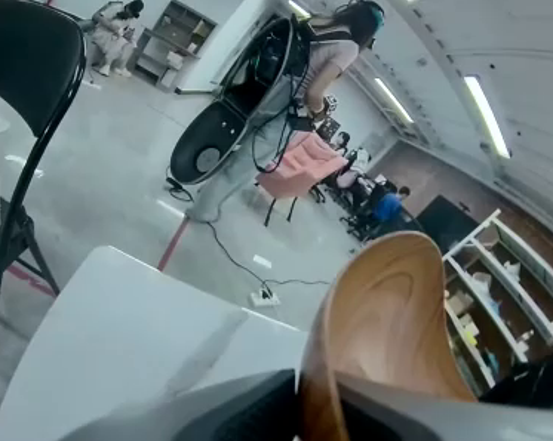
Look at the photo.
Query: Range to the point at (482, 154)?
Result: 3.20 meters
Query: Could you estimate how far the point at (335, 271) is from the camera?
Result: 2.19 meters
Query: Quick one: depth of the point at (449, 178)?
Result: 3.94 meters
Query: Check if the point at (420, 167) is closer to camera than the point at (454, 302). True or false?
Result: False
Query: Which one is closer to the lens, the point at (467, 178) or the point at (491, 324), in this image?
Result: The point at (491, 324)
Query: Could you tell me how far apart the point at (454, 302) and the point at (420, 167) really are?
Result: 3.72 meters
